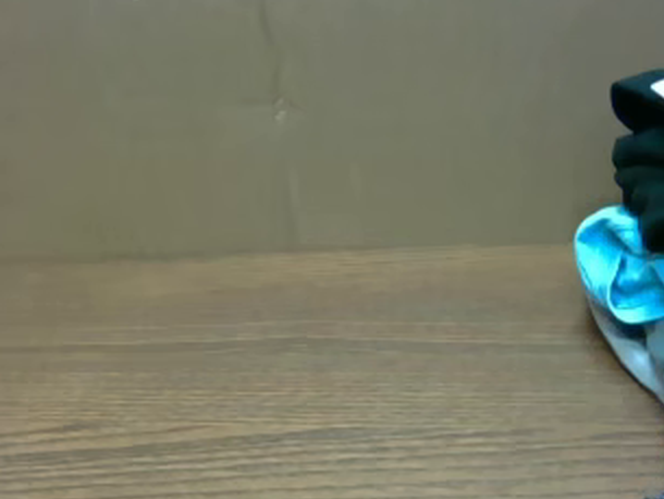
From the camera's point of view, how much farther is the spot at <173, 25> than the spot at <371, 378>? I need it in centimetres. About 11 cm
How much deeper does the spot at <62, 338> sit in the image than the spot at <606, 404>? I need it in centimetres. About 13 cm
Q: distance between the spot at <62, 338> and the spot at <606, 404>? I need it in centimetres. About 39 cm
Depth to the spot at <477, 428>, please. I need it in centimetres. About 40 cm
